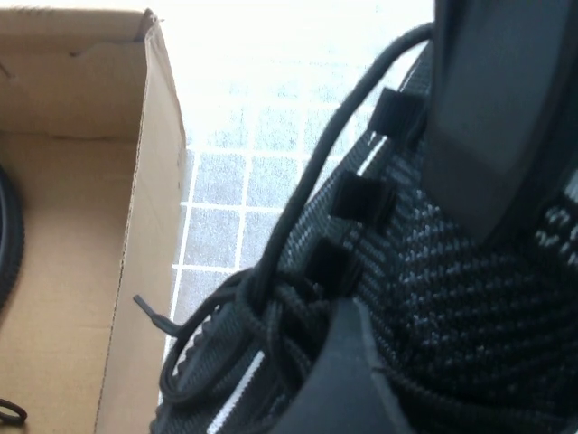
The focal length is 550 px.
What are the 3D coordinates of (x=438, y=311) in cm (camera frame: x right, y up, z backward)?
(2.9, -1.5, -10.3)

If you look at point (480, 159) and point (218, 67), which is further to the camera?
point (218, 67)

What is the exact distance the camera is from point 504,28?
0.266ft

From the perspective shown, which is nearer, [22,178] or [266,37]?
[22,178]

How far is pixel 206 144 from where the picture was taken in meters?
0.42

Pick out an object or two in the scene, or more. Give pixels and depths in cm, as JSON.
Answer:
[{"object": "shoe box wall", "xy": [136, 272], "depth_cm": 26.4}]

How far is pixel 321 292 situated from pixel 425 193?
3.5cm

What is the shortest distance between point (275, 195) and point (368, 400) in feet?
1.08

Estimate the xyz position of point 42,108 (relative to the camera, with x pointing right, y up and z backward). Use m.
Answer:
(-0.166, 0.082, -0.377)

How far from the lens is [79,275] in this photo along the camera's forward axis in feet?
1.19

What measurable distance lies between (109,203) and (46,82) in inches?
3.44

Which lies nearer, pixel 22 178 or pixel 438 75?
pixel 438 75

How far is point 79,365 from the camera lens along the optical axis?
34.1cm

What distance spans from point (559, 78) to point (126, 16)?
0.28 metres

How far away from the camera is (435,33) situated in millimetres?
94

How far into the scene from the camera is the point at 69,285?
0.36 metres

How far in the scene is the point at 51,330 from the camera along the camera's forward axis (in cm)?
34.8

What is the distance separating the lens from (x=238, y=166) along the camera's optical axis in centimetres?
40.9
